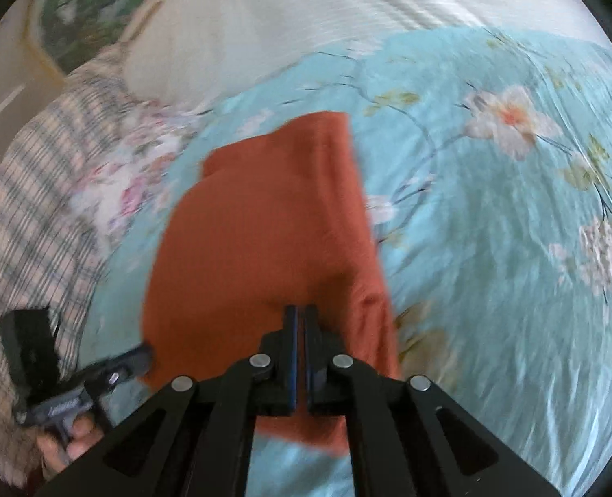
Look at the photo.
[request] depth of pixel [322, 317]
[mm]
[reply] 121 millimeters.
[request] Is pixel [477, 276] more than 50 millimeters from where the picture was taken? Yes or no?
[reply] Yes.
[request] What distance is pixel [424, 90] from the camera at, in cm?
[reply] 22.4 centimeters.
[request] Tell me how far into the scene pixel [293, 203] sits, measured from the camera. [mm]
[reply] 174 millimeters.
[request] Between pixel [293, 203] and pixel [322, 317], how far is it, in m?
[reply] 0.086 meters.
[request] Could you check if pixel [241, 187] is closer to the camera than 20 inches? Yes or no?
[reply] Yes.
